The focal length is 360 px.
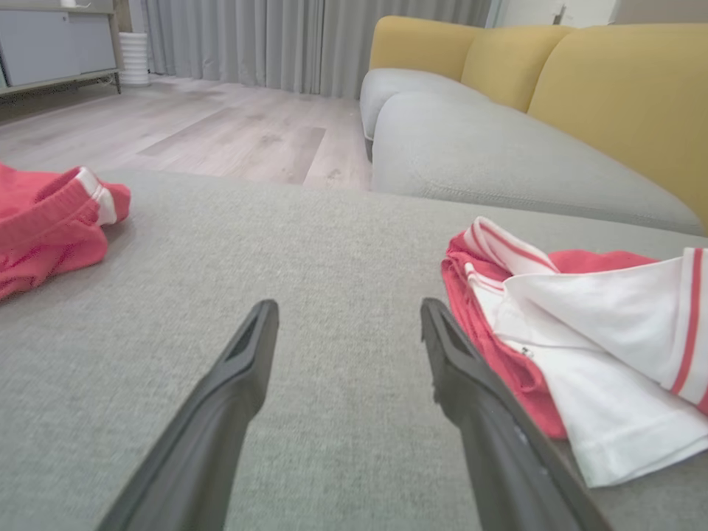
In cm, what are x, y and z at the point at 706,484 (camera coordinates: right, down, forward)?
(16.0, 9.9, 15.2)

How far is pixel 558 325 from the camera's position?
0.196m

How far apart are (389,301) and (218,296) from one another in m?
0.106

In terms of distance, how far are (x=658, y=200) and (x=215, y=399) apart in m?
0.814

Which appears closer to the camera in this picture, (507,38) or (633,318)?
(633,318)

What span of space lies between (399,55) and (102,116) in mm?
1897

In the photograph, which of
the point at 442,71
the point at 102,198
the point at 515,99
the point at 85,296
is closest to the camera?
the point at 85,296

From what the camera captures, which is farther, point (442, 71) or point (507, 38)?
point (442, 71)

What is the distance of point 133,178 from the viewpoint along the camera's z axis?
0.386m

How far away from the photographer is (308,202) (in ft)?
1.188

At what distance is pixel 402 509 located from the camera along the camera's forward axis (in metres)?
0.134

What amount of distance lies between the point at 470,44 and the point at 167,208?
8.867 ft

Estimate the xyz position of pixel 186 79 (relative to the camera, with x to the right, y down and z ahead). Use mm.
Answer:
(-1547, -1721, 3331)

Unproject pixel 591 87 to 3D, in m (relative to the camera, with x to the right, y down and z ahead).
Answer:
(0.725, -0.545, 1.112)

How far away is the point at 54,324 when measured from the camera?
0.188 meters

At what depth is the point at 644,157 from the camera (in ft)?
2.787

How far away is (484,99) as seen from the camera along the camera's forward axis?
156.1 centimetres

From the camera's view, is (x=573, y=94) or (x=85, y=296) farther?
(x=573, y=94)

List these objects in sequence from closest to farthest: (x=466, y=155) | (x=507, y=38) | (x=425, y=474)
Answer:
1. (x=425, y=474)
2. (x=466, y=155)
3. (x=507, y=38)

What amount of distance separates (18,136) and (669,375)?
7.163ft

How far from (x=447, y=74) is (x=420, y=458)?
9.265 ft

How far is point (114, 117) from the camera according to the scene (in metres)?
1.937

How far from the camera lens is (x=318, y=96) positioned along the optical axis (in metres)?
3.298
